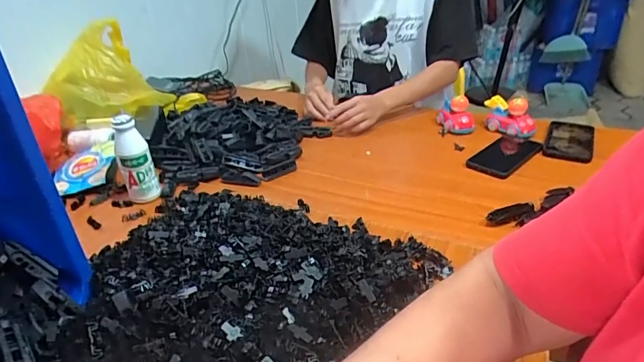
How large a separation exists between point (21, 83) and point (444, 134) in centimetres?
170.1

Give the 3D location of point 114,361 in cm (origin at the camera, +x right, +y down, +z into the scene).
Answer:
(-19.0, 16.5, 38.7)

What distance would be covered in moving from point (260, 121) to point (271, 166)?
0.457 feet

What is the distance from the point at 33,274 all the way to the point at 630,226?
56.8 cm

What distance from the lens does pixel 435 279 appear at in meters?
0.522

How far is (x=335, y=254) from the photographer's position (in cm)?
50.8

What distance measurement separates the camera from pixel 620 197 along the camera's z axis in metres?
0.241

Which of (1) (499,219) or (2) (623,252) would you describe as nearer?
(2) (623,252)

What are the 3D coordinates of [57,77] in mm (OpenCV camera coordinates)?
(-559, -219, 894)

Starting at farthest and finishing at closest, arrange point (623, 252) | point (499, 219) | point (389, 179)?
point (389, 179), point (499, 219), point (623, 252)

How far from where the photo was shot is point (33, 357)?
1.302 feet

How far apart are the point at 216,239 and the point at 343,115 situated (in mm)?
462

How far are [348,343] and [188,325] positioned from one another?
152mm

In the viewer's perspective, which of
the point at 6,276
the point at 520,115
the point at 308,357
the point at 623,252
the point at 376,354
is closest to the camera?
the point at 623,252

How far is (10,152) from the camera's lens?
16.63 inches

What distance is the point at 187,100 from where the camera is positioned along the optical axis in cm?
104.8

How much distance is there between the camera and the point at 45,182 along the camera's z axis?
0.438 m

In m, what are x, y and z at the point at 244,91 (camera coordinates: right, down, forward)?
(-0.230, -0.266, 1.259)

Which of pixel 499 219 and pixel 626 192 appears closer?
pixel 626 192

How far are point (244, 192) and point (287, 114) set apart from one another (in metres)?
0.317

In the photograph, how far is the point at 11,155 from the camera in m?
0.424

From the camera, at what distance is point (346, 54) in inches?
47.88
